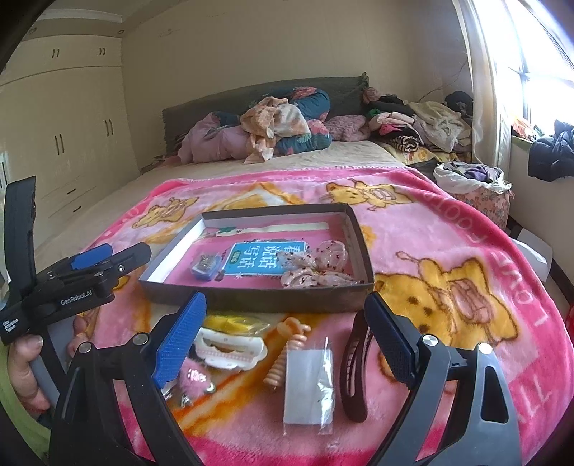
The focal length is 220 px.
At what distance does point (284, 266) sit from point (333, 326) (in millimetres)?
97

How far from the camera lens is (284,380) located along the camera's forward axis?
16.3 cm

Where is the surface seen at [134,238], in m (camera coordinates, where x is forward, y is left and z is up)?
(0.459, 0.377, -0.008)

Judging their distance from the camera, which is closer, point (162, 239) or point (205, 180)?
point (162, 239)

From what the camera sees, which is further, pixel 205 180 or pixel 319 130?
pixel 319 130

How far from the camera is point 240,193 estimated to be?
628 millimetres

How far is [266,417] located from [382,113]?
176.2 cm

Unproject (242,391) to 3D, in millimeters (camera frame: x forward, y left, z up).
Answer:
(165, 40, -147)

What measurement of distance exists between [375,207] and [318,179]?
266 millimetres

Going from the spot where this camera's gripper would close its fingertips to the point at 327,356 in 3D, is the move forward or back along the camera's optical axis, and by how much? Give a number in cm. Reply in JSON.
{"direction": "forward", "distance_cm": 3.9}

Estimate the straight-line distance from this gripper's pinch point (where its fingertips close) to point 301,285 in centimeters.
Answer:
10.7

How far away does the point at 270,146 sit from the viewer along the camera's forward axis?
117.6cm

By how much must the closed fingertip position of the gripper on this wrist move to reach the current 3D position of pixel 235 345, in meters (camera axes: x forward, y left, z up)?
(0.055, 0.048, -0.066)

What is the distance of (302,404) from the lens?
13.8cm

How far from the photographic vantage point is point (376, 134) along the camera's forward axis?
148.4 centimetres

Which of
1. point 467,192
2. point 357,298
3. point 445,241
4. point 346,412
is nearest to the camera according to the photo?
point 346,412

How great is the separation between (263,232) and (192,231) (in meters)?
0.143

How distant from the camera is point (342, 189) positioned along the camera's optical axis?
0.571 metres

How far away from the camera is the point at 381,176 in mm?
622

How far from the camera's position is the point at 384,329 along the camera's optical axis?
0.284ft

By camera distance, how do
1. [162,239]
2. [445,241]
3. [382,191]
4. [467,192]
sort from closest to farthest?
[445,241]
[162,239]
[382,191]
[467,192]

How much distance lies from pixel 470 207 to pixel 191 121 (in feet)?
7.816

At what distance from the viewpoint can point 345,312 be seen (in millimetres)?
227

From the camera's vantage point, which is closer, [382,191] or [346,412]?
[346,412]

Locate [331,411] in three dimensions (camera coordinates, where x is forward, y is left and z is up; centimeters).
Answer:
(13.1, -3.7, -14.1)

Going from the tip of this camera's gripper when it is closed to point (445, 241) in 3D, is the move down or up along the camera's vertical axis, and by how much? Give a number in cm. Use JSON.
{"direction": "up", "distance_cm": 2.6}

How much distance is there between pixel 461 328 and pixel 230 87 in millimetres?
2543
